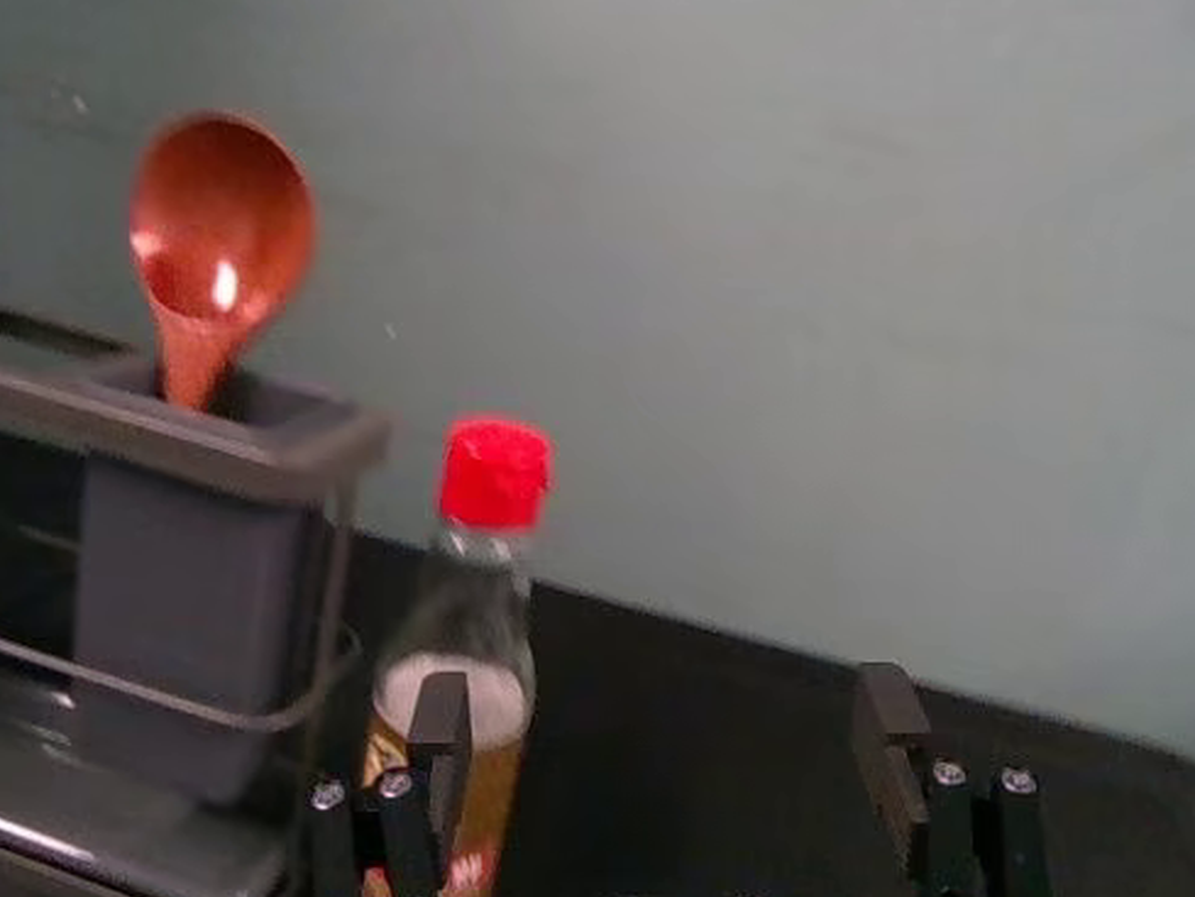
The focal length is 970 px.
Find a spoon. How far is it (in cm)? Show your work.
Location: (221, 196)
Edge pixels: (197, 116), (248, 343)
Apparent span = √((248 - 197)² + (343 - 116)²) = 233 px
Real span ≈ 7.0 cm
Depth = focal length × real span / apparent span = 970 × 7.0 / 233 = 29.1 cm
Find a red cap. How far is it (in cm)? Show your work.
Location: (497, 458)
Edge pixels: (490, 526), (502, 419)
Apparent span = √((502 - 490)² + (526 - 419)²) = 108 px
Real span ≈ 3.1 cm
Depth = focal length × real span / apparent span = 970 × 3.1 / 108 = 27.8 cm
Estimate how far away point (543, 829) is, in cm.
38.1
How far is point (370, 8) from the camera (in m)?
0.81
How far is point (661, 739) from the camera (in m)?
0.45
